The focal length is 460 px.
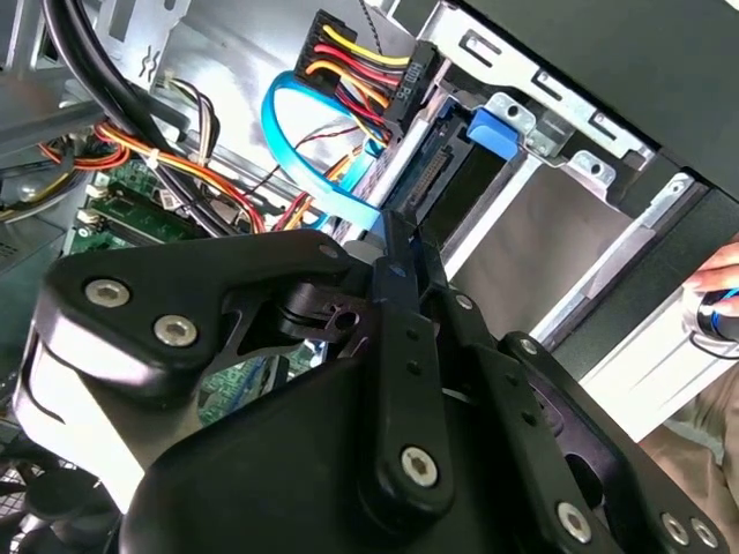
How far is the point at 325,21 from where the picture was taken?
14.7 centimetres

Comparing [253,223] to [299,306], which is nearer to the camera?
[299,306]

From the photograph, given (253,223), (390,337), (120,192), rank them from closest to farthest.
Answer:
(390,337), (253,223), (120,192)

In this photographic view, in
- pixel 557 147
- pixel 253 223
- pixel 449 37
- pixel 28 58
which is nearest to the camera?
pixel 449 37

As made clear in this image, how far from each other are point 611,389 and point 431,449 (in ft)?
1.312

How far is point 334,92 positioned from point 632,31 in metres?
0.095

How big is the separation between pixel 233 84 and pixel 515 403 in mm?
274

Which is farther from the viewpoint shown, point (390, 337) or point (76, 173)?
point (76, 173)

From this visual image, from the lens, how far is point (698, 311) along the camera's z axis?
350mm

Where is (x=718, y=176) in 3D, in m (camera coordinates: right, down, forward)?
(0.107, -0.030, 0.138)

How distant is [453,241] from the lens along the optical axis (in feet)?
0.568

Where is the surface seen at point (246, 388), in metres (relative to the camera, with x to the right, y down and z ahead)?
(-0.101, 0.094, 0.378)

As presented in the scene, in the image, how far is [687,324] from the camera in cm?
36.5

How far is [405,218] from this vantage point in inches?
6.16

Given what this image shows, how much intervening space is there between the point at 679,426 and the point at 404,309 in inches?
27.34

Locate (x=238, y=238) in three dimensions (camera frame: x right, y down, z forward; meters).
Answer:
(-0.029, -0.008, 0.101)

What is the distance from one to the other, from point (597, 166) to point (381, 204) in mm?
75

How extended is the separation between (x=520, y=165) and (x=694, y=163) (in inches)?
2.00

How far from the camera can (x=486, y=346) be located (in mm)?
102

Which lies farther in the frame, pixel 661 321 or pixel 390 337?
pixel 661 321

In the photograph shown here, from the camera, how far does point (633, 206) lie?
5.86 inches

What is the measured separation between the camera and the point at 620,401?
16.04 inches

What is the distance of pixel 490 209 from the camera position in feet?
0.542
